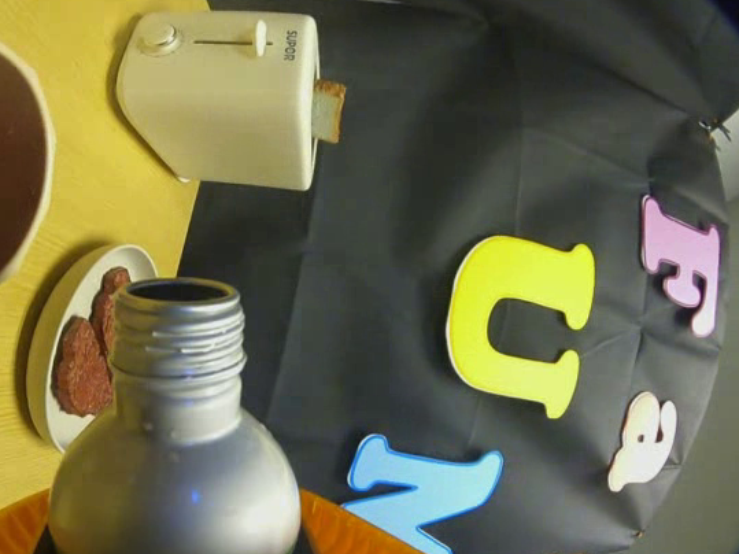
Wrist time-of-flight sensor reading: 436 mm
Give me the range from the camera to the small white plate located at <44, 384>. Judging by eye, the small white plate located at <44, 384> is 25.0 centimeters from the camera.
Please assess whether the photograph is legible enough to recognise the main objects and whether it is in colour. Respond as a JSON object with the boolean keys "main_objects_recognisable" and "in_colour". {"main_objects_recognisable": true, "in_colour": true}
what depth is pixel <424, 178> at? The distance from the camera to pixel <424, 178> comes out to 75.4 centimeters.
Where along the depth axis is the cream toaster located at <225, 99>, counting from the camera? In this image, the depth of the cream toaster located at <225, 99> is roughly 34.2 centimeters.
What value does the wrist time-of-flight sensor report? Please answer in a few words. 436 mm
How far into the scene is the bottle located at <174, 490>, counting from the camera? The bottle located at <174, 490> lies at roughly 7.5 centimeters from the camera.
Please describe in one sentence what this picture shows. The picture, which appears turned on its side, shows a silver bottle in the foreground, a cream toaster holding a slice of bread, a white dish of reddish-brown items, and colourful letters on a dark backdrop.
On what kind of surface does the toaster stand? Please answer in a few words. A yellowish, wood-like tabletop
